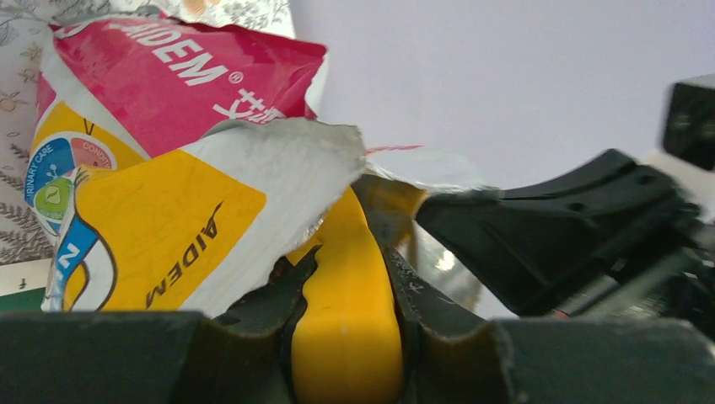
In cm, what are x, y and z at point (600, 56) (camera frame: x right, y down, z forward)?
(37.9, -23.5, 56.3)

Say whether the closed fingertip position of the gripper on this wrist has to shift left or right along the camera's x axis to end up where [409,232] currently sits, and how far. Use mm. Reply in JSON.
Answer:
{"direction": "right", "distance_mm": 32}

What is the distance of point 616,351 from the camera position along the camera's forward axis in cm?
3.3

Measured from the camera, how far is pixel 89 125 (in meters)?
0.181

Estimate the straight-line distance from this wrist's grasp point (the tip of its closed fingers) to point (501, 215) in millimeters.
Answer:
90

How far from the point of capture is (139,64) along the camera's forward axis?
0.192m

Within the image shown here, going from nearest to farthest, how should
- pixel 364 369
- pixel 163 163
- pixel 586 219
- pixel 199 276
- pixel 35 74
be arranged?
pixel 364 369 → pixel 199 276 → pixel 163 163 → pixel 586 219 → pixel 35 74

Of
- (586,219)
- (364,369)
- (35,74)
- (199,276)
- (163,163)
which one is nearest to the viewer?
(364,369)

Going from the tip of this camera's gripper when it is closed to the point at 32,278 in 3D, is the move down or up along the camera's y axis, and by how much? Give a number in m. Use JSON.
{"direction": "down", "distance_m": 0.031}

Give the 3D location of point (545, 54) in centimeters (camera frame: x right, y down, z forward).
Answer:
(30.1, -24.5, 58.0)

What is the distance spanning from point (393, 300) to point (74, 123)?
195mm

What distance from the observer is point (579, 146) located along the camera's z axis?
631mm

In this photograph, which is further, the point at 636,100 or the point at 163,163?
the point at 636,100

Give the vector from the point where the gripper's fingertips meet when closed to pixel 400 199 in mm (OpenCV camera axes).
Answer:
(25, -22, 53)

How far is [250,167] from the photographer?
121 millimetres

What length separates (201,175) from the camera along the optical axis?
126 millimetres

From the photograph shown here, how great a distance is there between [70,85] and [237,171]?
0.150 meters

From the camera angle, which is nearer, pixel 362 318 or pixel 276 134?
pixel 362 318

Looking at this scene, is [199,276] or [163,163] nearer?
[199,276]

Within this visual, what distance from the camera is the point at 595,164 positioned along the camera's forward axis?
0.681ft

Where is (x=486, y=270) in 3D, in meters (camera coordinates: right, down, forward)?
(0.072, 0.037, 0.205)

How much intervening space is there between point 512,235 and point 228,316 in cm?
16.3

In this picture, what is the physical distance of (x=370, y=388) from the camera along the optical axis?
71mm

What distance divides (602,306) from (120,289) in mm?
216

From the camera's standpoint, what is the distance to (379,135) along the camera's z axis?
71.3cm

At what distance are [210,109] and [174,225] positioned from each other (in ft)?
0.229

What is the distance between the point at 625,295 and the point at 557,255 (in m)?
0.035
